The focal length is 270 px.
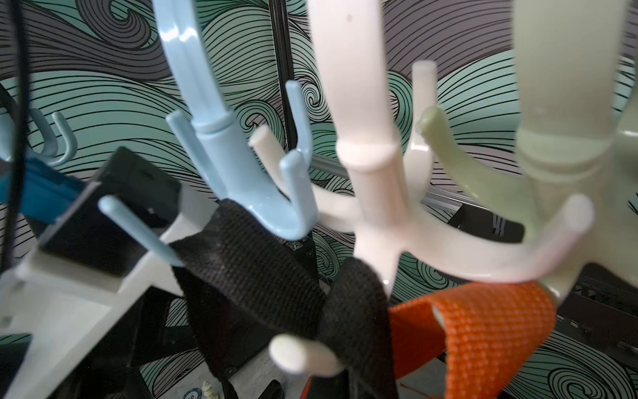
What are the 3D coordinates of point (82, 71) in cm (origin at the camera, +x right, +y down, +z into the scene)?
(-39.5, -20.3, 48.0)

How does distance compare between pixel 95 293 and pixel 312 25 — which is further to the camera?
pixel 95 293

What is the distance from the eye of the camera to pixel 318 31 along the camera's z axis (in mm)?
59

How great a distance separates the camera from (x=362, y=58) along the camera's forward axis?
59 mm

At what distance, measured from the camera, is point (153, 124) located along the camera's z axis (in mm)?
574

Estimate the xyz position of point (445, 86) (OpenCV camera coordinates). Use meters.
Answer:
(0.229, -0.191, 0.464)

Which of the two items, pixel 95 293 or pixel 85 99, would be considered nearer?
pixel 95 293

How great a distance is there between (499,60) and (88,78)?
26.85 inches

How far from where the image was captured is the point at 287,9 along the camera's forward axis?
0.643 meters

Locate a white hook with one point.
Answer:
(371, 201)

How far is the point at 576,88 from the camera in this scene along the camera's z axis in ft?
0.181

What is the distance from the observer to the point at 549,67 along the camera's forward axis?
0.055 meters

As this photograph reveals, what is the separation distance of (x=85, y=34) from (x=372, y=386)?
0.638m

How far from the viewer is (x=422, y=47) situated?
1.530ft

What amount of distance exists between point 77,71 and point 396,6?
559mm

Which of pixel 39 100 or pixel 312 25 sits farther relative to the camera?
pixel 39 100

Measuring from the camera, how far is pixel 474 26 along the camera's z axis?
1.324 ft
